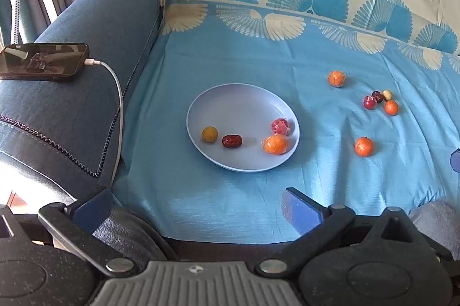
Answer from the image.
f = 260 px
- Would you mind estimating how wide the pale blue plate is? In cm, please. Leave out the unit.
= 19.3
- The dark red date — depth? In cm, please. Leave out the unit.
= 41.2
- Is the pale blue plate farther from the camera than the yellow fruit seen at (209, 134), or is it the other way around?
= pale blue plate
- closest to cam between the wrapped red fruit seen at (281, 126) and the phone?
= phone
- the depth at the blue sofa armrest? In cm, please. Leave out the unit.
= 33.8
